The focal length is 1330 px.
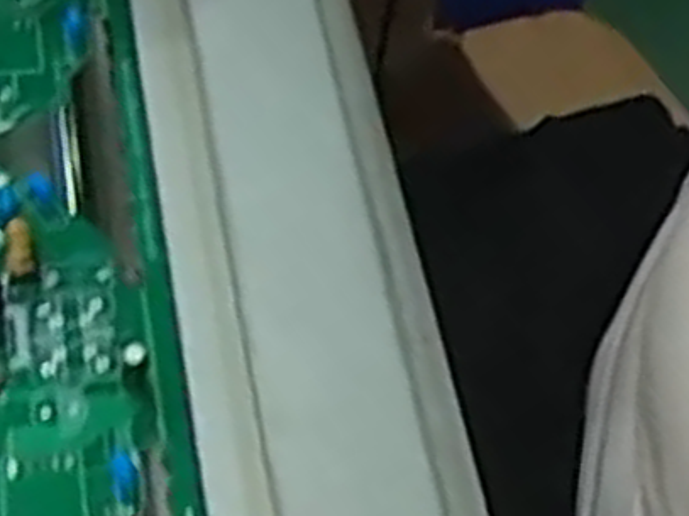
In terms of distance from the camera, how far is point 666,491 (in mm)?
327

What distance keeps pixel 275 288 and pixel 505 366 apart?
0.190 meters

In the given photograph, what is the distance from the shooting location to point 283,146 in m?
0.271

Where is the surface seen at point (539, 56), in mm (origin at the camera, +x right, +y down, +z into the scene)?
(160, -166, 1104)

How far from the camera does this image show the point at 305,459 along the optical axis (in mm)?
229

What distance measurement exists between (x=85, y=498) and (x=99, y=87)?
110 millimetres

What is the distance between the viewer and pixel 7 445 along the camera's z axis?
0.235 metres

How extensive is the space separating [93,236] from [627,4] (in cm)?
121.6

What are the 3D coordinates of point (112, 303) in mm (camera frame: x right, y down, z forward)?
(-45, 9, 254)

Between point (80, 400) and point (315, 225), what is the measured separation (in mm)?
57

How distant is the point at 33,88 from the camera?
0.279m

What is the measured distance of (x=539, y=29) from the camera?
3.651 ft

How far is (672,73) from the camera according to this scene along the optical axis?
1.391 meters

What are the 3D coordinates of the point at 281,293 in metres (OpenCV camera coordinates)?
(-0.012, 0.007, 0.251)

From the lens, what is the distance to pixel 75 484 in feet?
0.767

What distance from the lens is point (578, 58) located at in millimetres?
1113
